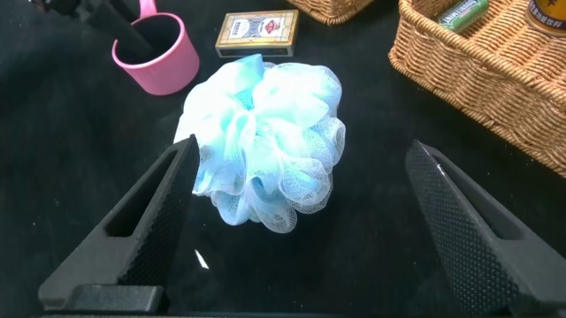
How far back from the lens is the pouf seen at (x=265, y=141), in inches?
Roughly 7.2 in.

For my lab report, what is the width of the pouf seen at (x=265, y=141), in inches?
Around 4.9 in across.

